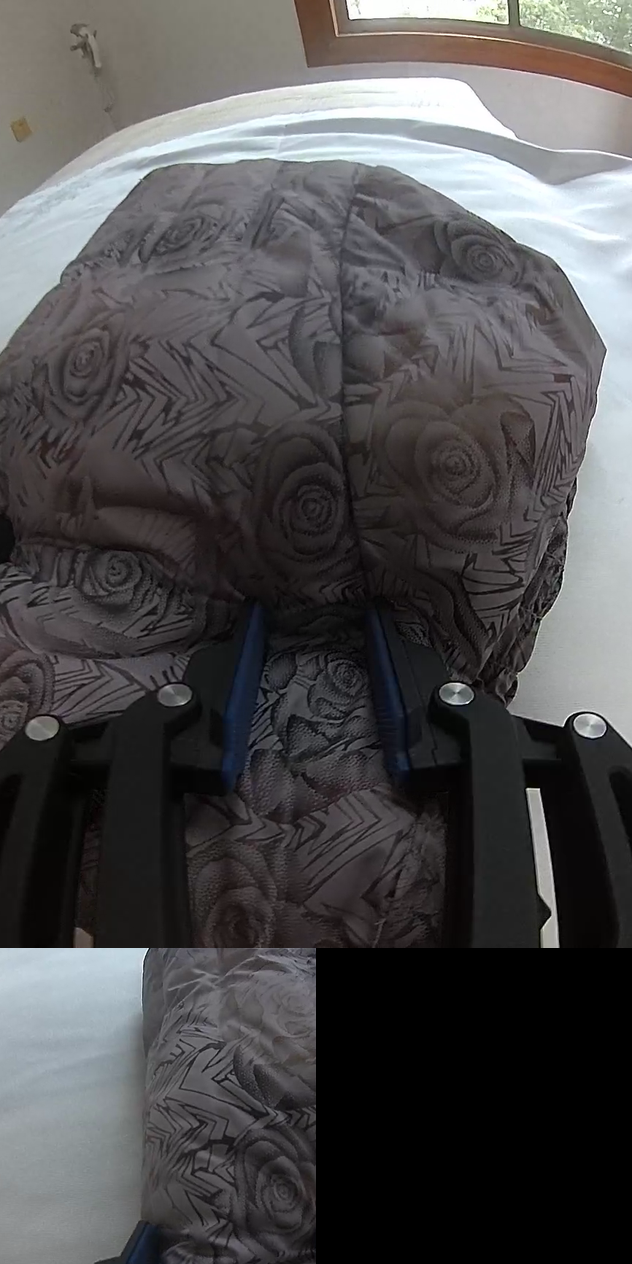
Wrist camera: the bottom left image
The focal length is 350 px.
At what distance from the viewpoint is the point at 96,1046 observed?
221 mm

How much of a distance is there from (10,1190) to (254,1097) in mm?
134

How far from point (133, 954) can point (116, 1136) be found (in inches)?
6.90

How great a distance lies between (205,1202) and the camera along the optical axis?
98 millimetres

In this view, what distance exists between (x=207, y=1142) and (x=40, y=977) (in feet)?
0.786

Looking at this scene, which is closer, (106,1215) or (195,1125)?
(195,1125)

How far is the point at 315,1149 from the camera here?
99 millimetres

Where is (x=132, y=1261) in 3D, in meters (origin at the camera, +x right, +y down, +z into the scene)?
(-0.009, 0.043, 0.093)

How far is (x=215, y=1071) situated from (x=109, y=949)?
230 mm

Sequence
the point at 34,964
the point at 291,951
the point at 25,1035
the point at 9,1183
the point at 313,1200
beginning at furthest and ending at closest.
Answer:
the point at 34,964 → the point at 25,1035 → the point at 9,1183 → the point at 291,951 → the point at 313,1200

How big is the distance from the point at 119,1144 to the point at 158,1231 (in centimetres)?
7.9

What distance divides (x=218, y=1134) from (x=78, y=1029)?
159 mm

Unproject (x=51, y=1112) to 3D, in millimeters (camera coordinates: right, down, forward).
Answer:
(-62, 3, 195)

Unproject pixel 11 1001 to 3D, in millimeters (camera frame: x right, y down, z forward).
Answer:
(-122, -85, 258)

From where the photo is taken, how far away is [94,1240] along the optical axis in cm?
15.2

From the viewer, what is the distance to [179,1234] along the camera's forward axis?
9.9 centimetres

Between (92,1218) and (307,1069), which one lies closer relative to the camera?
(307,1069)

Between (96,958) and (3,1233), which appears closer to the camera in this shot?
(3,1233)

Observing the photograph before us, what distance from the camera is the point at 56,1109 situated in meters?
0.196

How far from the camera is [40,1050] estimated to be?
0.224 m

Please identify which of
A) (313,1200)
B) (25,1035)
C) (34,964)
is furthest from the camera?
(34,964)

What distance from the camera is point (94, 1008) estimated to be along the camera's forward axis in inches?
9.55

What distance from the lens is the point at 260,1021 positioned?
115mm
